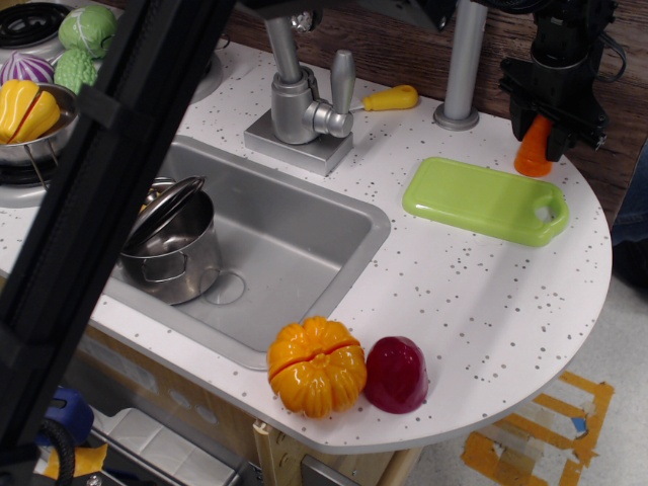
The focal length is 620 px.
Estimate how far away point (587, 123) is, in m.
0.467
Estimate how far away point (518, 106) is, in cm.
51.3
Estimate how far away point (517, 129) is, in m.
0.536
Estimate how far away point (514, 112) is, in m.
0.523
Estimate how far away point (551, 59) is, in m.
0.445
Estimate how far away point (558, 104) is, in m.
0.479
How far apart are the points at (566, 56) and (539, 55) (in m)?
0.019
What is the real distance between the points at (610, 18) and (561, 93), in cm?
6.0
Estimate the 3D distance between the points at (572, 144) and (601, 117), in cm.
5.8
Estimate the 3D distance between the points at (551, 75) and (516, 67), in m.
0.051
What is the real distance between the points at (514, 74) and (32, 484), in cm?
44.1
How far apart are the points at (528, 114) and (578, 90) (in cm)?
5.3
